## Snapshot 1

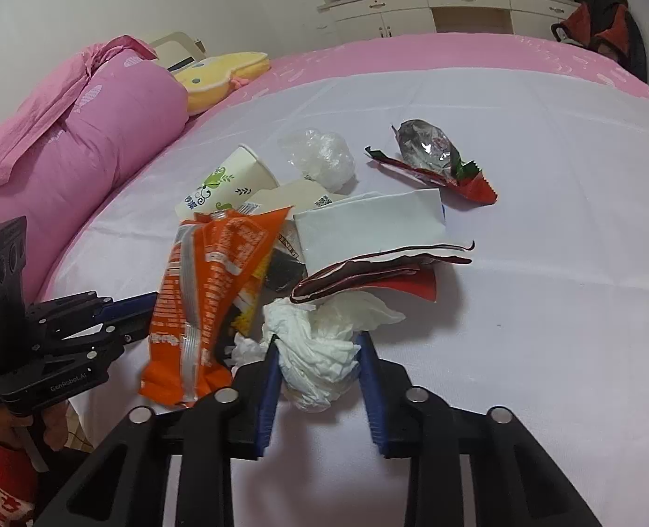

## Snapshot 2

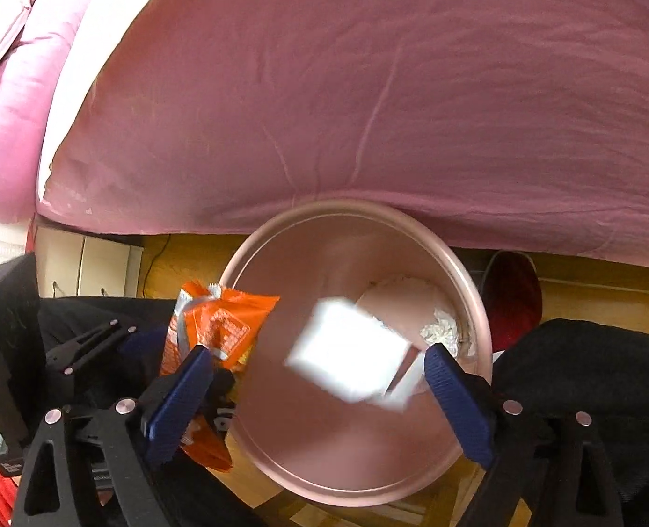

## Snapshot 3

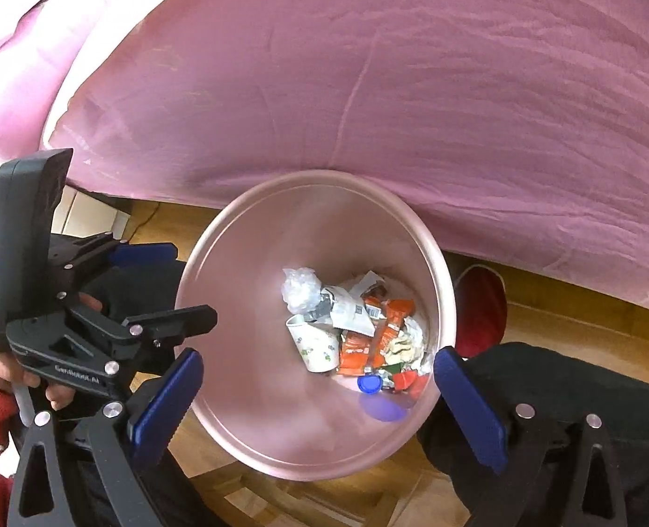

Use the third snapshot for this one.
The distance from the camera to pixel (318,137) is seventeen centimetres.
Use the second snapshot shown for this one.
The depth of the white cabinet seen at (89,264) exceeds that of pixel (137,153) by fifty-seven centimetres.
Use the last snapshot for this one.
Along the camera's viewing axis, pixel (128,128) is twenty-two centimetres out.
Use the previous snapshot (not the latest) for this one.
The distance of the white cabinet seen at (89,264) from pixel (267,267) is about eighty-five centimetres.
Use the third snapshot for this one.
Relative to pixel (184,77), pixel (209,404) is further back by ten centimetres.
